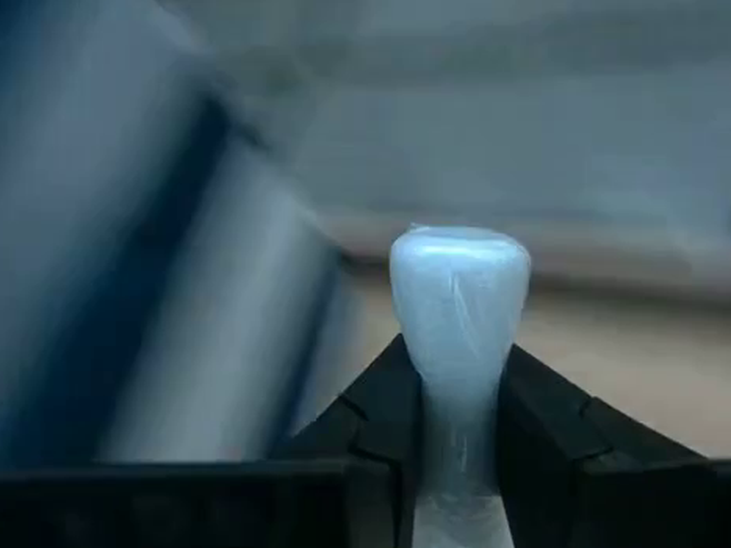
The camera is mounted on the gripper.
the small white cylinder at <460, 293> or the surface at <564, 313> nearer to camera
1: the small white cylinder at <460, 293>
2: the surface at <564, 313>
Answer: 1
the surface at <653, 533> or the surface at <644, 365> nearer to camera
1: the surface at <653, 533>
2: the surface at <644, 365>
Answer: 1
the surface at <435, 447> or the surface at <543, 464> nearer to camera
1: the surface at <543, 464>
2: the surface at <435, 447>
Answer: 1
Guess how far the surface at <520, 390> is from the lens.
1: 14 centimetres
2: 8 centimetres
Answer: 2
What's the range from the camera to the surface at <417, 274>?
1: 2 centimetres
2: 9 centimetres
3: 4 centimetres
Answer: 2
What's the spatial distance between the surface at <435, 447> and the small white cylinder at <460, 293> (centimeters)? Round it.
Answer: 3 centimetres
